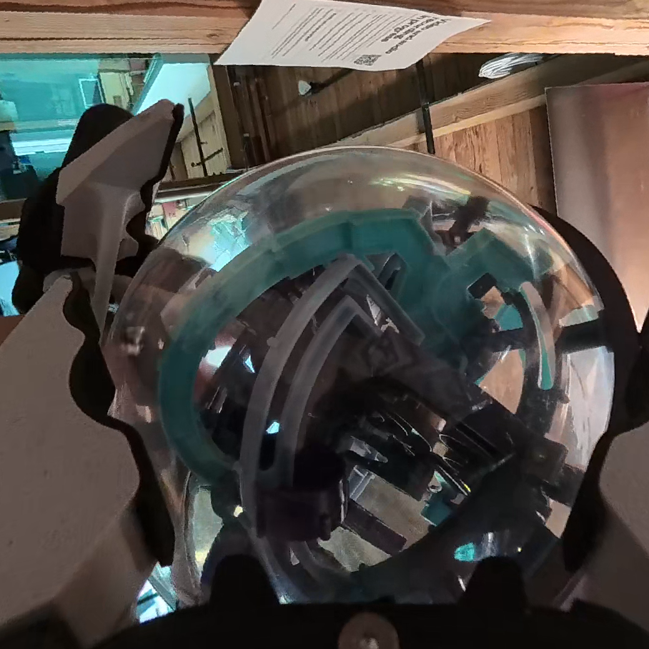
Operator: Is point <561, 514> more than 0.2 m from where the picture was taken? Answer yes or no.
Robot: no
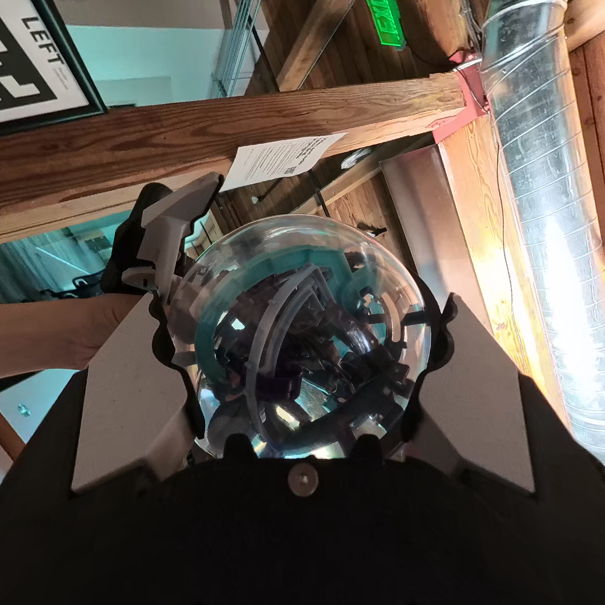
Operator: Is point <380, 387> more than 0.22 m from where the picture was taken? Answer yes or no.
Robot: no
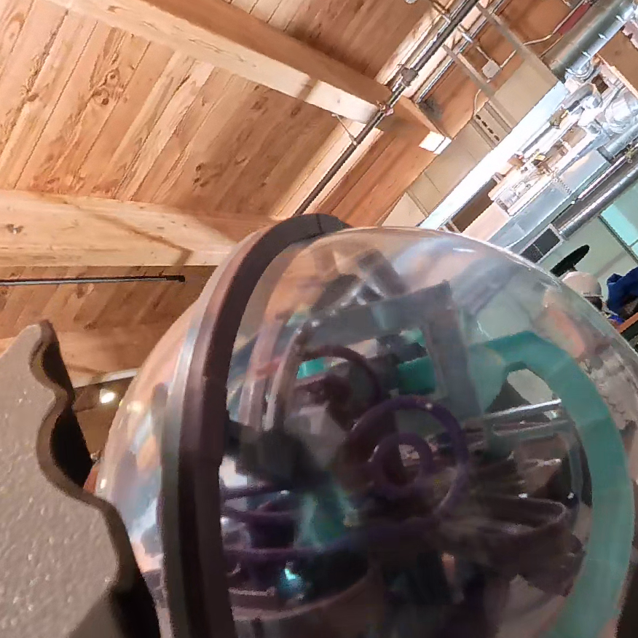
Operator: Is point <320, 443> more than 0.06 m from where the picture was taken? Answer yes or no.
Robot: yes
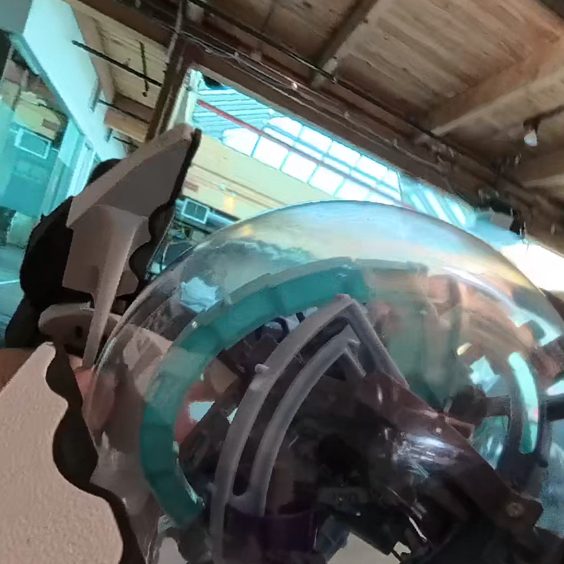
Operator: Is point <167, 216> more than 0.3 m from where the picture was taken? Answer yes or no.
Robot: no
